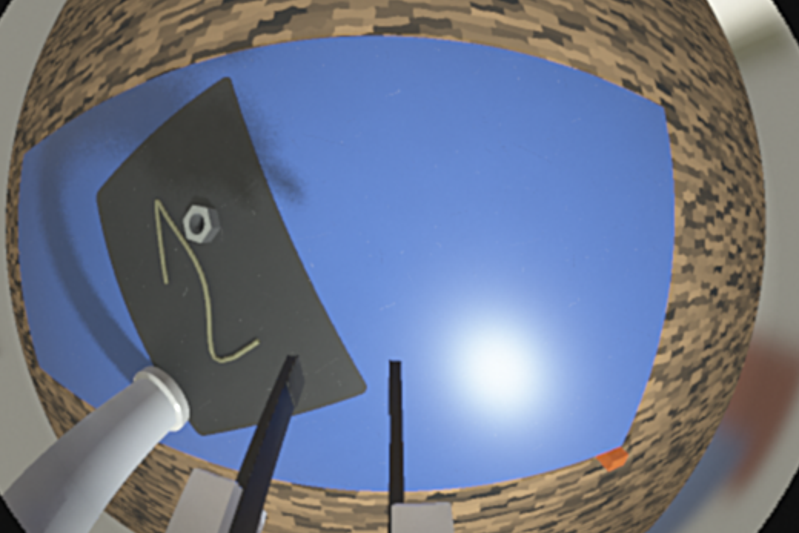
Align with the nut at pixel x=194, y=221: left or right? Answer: left
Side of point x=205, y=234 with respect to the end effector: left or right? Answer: left
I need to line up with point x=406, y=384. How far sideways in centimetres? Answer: right: 3.4 centimeters
